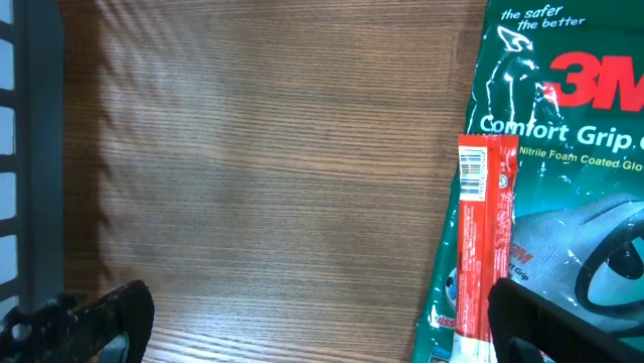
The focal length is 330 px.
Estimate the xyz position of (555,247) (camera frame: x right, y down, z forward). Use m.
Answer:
(0.133, 0.037, 0.185)

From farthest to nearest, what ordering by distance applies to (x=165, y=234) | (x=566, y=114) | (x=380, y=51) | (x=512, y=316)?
(x=165, y=234)
(x=380, y=51)
(x=566, y=114)
(x=512, y=316)

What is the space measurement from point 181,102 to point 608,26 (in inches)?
10.17

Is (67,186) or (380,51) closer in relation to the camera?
(380,51)

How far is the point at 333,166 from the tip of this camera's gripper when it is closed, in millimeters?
131

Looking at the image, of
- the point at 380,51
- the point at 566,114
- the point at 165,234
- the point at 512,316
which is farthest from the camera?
the point at 165,234

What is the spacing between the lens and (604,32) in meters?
0.17

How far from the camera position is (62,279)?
0.787 feet

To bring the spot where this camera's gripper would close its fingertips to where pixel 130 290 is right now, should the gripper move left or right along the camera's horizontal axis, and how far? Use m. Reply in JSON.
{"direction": "left", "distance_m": 0.049}

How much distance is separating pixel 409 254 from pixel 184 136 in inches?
6.81

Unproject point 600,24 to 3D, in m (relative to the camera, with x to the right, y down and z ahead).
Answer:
(0.151, -0.086, 0.176)

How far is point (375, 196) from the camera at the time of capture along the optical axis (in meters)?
0.22

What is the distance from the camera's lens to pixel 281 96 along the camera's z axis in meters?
0.22

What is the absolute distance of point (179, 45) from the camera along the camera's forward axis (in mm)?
223

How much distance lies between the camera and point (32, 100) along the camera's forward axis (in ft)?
0.67

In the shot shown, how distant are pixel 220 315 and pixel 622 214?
9.91 inches

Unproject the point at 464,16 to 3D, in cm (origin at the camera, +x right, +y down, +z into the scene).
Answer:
(8.9, -10.5, 20.5)

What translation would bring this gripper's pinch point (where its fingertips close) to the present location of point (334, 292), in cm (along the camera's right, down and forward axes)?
(0.9, 4.2, 12.8)

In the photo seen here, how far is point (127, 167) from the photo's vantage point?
0.23 metres

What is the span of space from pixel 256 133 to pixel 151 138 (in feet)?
0.25

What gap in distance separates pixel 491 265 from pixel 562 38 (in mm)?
134

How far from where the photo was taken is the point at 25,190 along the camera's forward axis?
0.20 m

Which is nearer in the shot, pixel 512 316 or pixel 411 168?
pixel 512 316

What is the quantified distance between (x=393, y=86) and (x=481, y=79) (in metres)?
0.05

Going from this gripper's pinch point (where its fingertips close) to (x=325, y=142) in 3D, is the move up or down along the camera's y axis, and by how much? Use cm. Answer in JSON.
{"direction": "up", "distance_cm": 6.0}

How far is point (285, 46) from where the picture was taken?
216mm

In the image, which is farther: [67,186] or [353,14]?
[67,186]
